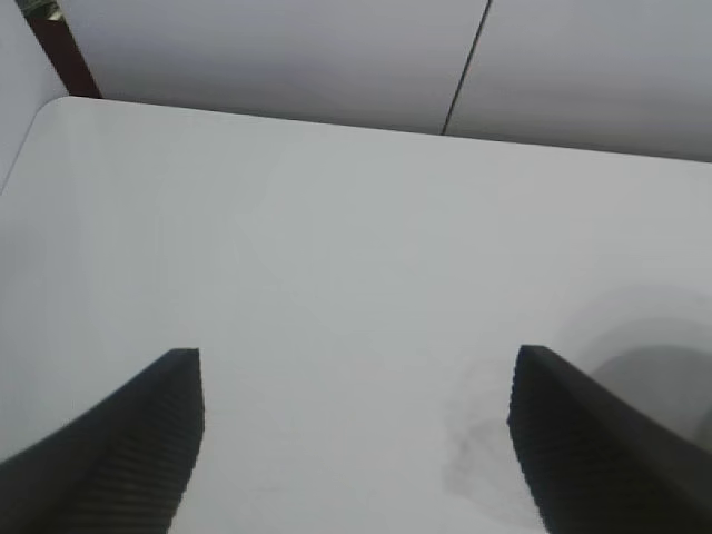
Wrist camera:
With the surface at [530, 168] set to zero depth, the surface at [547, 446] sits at -466 millimeters.
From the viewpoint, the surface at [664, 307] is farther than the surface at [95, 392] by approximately 84 millimeters.
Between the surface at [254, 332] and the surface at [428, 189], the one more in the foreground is the surface at [254, 332].
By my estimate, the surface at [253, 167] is 537 millimeters from the camera.
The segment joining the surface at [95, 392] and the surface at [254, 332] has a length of 124 millimeters.
